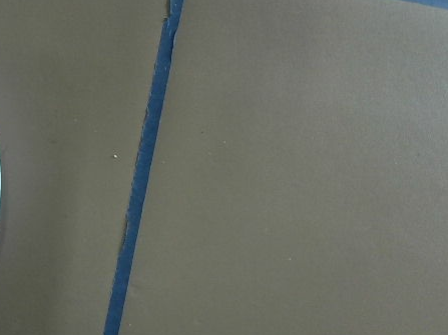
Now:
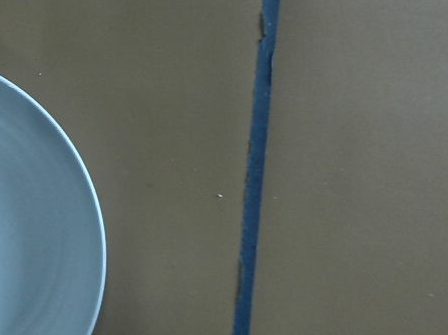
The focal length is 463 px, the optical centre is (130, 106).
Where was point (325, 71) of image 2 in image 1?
[220, 53]
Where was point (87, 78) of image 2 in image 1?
[4, 37]
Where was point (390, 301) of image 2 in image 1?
[256, 263]
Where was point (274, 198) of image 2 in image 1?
[163, 163]
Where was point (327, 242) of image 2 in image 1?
[206, 206]
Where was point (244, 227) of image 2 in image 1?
[134, 187]
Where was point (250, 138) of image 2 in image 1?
[147, 107]
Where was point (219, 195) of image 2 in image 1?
[115, 156]
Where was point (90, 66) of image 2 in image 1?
[8, 26]
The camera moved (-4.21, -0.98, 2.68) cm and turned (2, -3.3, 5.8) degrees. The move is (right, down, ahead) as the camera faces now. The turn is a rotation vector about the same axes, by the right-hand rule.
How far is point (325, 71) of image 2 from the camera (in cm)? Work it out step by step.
In image 1: (220, 53)
Lens distortion: small
With the camera's turn undone = (220, 53) rotated by (-2, 3.3, -5.8) degrees = (242, 58)
Shift in x = 242 - 325 = -83 px
Pixels from centre = 242 - 130 = 112 px
Depth = (focal length * move right - pixels from centre * move ahead) / shift = (463 * (-4.21) - 112 * 2.68) / (-83) = (-1949.23 - 300.16) / (-83) = -2249.39 / (-83) = 27.1 cm
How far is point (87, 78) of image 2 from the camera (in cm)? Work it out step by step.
In image 1: (4, 37)
Lens distortion: small
With the camera's turn undone = (4, 37) rotated by (-2, 3.3, -5.8) degrees = (27, 66)
Shift in x = 27 - 87 = -60 px
Pixels from centre = 27 - 130 = -103 px
Depth = (focal length * move right - pixels from centre * move ahead) / shift = (463 * (-4.21) - (-103) * 2.68) / (-60) = (-1949.23 - (-276.04)) / (-60) = -1673.19 / (-60) = 27.9 cm
